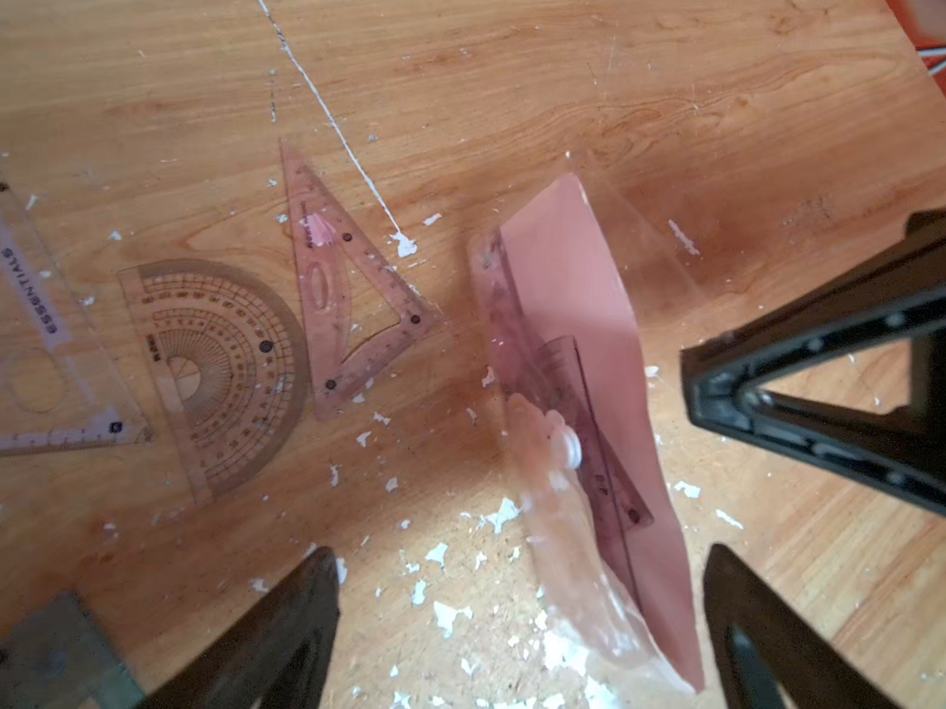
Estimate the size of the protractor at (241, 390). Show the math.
True size ≈ 9.1 cm
Edges: (193, 259), (267, 462)
Apparent size = √((267 − 193)² + (462 − 259)²) = 216 px
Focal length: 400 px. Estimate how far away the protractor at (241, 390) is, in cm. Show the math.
Depth = focal length × true size / apparent size = 400 × 9.1 / 216 = 16.9 cm
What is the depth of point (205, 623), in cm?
15.2
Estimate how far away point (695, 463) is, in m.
0.225
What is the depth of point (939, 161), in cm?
36.7
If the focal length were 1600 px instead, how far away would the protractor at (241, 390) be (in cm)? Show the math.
Depth = focal length × true size / apparent size = 1600 × 9.1 / 216 = 67.4 cm
